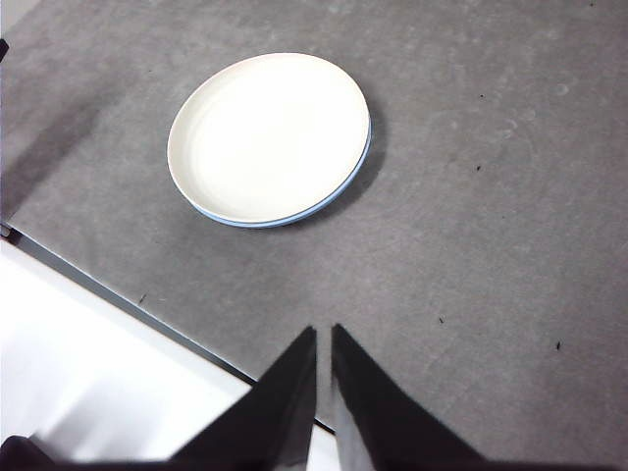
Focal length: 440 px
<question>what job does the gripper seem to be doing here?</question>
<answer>hard to say, maybe going for the plate</answer>
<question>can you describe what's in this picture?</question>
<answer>a white plate with a blue rim underneath sits on a dark grey, speckled surface. a pale white area runs along the lower left, and blurry dark gripper parts show at the bottom. there's also something dark at the left edge.</answer>
<question>Estimate the distance from the camera to the blue plate located at column 329, row 199.</question>
<answer>From where the picture was taken, the blue plate located at column 329, row 199 is about 396 millimetres away.</answer>
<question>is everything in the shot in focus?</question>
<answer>no, the gripper at the bottom is blurry while the plate and surface look fairly sharp.</answer>
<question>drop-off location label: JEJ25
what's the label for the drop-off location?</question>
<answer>JEJ25</answer>
